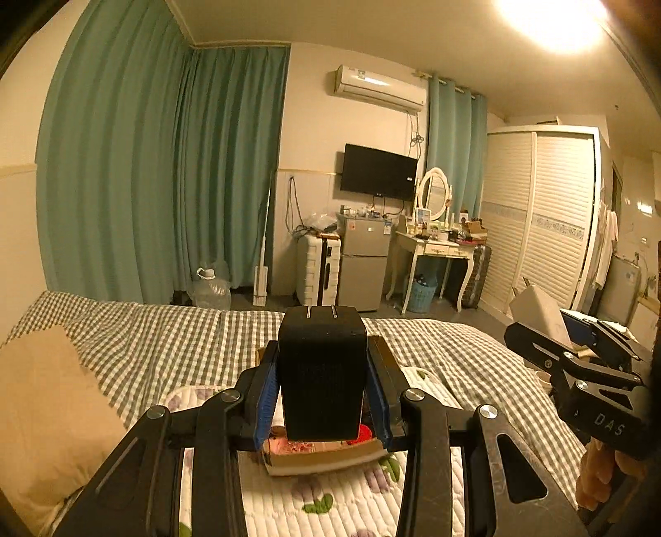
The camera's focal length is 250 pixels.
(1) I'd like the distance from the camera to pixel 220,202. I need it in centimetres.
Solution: ~205.6 centimetres.
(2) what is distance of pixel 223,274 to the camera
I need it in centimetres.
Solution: ~213.8 centimetres.
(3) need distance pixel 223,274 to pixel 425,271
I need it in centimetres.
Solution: ~193.9 centimetres.
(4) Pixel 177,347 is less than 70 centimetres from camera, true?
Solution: Yep.
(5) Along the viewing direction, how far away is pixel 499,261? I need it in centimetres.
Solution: ~218.0 centimetres.
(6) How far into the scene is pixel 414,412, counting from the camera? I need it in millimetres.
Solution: ~69 millimetres.
